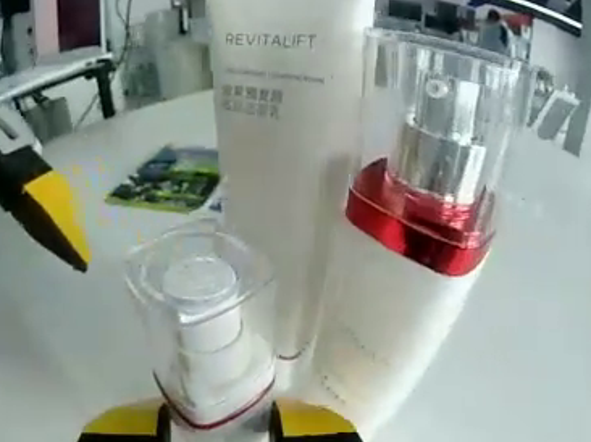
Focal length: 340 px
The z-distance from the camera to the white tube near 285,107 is 10 centimetres.
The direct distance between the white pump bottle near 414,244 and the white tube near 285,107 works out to 5 centimetres.
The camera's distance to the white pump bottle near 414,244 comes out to 7 centimetres.
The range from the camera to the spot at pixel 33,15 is 56 centimetres.
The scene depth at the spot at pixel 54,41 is 57 centimetres.
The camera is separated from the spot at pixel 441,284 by 7 centimetres.
